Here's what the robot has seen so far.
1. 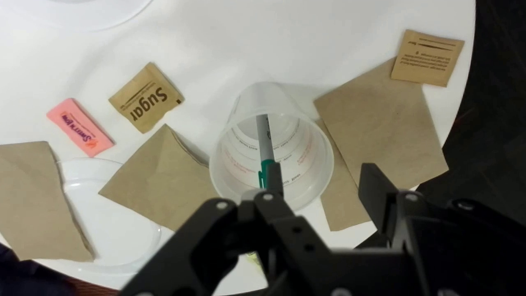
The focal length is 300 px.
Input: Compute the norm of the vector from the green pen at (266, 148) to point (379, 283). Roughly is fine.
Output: 186 mm
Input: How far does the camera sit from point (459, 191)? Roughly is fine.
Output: 1368 mm
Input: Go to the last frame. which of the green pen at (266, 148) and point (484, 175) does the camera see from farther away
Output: point (484, 175)
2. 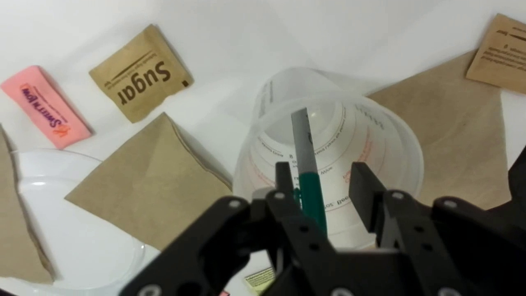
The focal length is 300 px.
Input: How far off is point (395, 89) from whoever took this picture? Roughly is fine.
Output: 240 mm
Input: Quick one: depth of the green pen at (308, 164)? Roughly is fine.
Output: 185 mm
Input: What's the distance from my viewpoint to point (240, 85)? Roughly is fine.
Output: 232 mm
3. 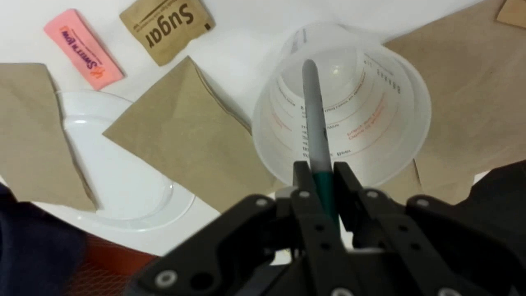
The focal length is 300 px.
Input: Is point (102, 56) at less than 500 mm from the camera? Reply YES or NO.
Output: YES
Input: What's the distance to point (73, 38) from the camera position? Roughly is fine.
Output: 248 mm
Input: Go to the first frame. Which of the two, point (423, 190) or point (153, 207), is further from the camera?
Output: point (423, 190)
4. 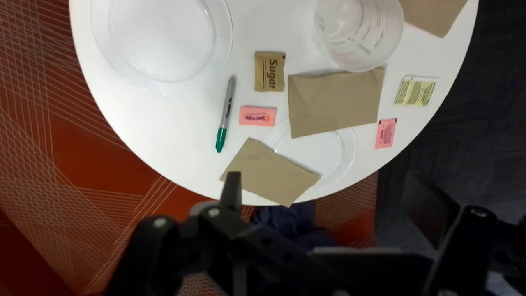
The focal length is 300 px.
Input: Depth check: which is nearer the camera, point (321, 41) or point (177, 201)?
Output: point (321, 41)
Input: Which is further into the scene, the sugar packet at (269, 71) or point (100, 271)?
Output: point (100, 271)
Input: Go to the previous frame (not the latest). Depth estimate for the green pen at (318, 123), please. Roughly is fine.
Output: 175 mm
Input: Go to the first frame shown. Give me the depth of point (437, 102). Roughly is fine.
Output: 328 mm
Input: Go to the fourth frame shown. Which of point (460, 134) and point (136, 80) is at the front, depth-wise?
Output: point (136, 80)
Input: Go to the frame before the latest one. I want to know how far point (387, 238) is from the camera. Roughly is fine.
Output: 94 mm
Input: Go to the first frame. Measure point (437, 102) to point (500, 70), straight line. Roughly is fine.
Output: 1048 mm
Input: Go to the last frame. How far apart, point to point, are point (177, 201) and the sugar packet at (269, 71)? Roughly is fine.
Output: 570 mm
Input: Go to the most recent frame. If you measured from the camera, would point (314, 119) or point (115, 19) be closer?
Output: point (115, 19)
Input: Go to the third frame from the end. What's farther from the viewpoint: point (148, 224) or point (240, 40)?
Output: point (148, 224)
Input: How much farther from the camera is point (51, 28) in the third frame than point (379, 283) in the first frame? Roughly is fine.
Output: 162 mm
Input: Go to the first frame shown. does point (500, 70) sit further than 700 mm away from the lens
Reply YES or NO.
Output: YES
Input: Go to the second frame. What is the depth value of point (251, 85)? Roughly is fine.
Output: 233 mm
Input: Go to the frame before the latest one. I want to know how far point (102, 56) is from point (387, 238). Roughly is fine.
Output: 261 mm
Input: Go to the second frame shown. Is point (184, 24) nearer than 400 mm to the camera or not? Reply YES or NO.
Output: YES
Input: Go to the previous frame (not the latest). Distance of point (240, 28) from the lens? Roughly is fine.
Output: 239 mm
